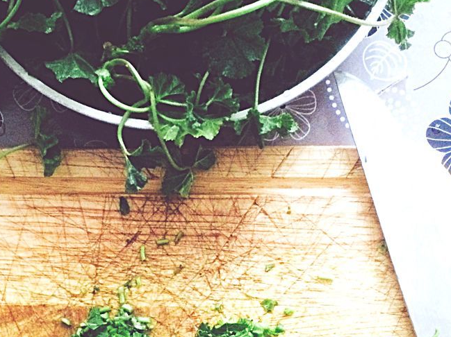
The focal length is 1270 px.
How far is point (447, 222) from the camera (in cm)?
70.8
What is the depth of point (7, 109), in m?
0.75
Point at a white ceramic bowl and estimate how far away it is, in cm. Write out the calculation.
Pixel: (240, 114)
Opposite edges: (40, 93), (381, 12)
Size in pixels = sqrt((381 - 40)**2 + (93 - 12)**2) = 350 px
Actual size ~ 18.4 cm
Distance = focal length * actual size / size in pixels = 1270 * 18.4 / 350 = 66.8 cm
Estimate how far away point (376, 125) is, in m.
0.71
